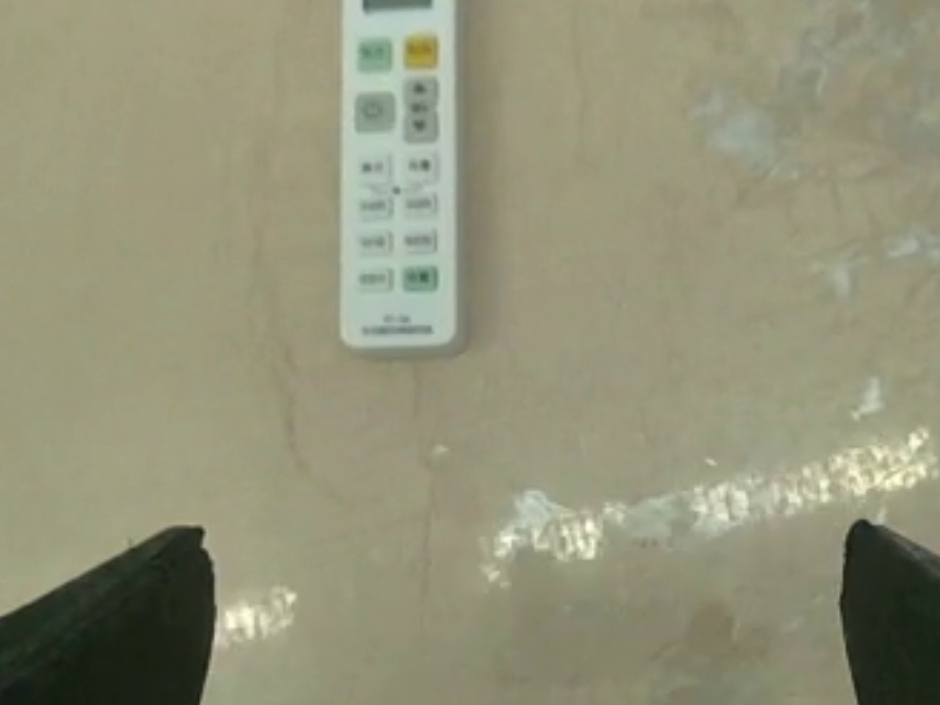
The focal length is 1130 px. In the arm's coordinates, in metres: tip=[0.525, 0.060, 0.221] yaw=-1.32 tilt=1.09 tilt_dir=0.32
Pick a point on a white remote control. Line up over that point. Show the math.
White remote control: at (401, 44)
Spot straight below the gripper: (613, 606)
Offset right in the image ≈ -0.059 m
Offset up in the image ≈ 0.165 m
Image right, in the arm's axes = (cos(yaw), sin(yaw)) = (cos(-1.32), sin(-1.32)) = (0.248, -0.969)
Image up, in the arm's axes = (-sin(yaw), cos(yaw)) = (0.969, 0.248)
Move = offset right * image right + offset up * image up = -0.059 * (0.248, -0.969) + 0.165 * (0.969, 0.248) = (0.145, 0.098) m
Target = tip + move = (0.525, 0.060) + (0.145, 0.098) = (0.670, 0.158) m
Length of the move = sqrt(0.145^2 + 0.098^2) = 0.175 m
Lined up already (within 0.02 m)? 0.175 >= 0.02, so no
